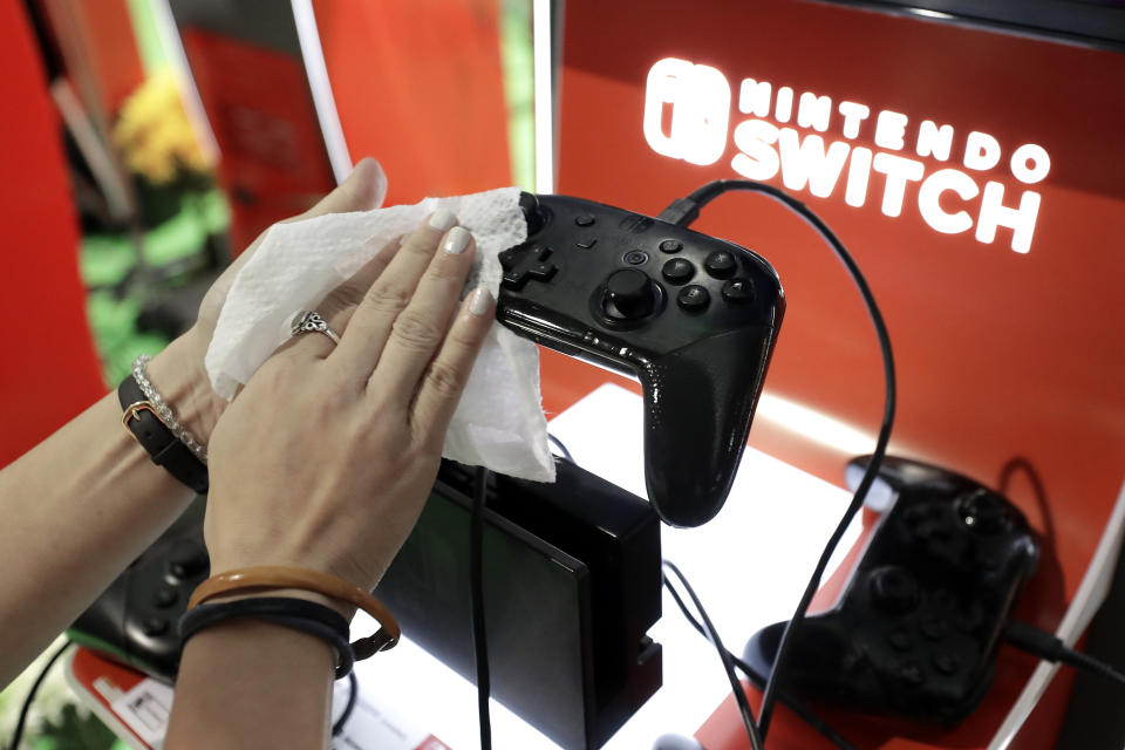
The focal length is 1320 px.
<question>What's the distance to the silver bracelet at x=165, y=408 from the camera position (centimetres)? No need to be exact.</question>
<answer>54 centimeters</answer>
<question>In this picture, how far from the camera is the tan leather bracelet at x=305, y=584 (centimetres)? No need to be exact.</question>
<answer>43 centimeters</answer>
